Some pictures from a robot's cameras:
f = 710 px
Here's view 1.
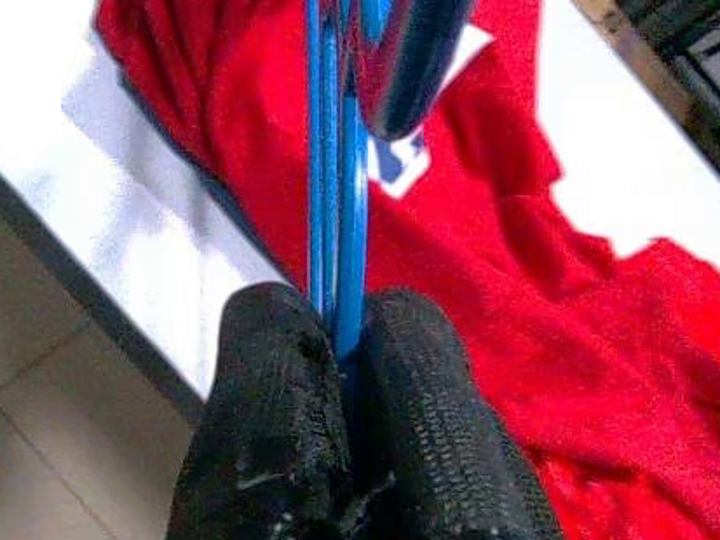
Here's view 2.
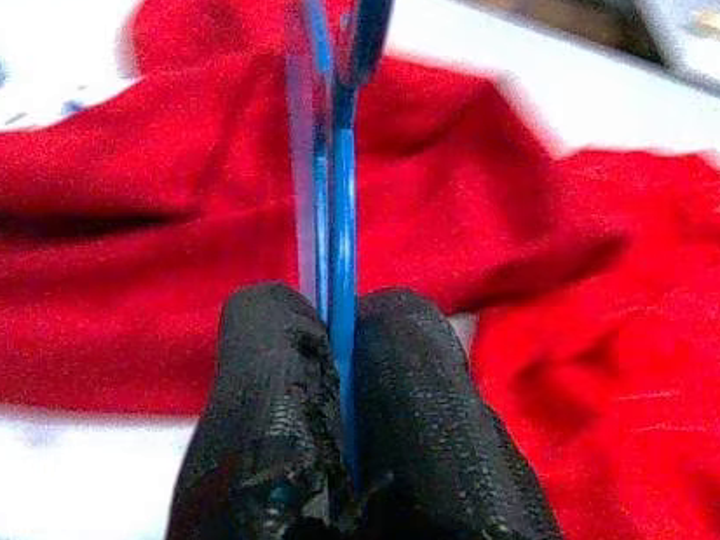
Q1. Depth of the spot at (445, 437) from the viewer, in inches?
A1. 2.5

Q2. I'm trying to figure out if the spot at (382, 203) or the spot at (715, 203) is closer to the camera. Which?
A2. spot at (382, 203)

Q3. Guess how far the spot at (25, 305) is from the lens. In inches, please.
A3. 8.6

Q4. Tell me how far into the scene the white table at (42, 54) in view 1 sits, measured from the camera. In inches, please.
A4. 9.6

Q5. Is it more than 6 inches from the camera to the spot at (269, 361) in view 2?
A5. no

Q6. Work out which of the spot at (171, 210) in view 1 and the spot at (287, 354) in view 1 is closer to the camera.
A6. spot at (287, 354) in view 1

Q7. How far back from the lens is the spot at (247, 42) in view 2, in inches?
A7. 16.2

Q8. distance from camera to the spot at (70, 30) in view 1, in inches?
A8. 10.1

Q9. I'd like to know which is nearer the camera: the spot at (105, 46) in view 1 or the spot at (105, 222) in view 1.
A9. spot at (105, 222) in view 1

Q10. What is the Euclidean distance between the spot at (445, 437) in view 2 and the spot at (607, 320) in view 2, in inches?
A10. 9.4

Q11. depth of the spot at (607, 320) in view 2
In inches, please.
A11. 11.3

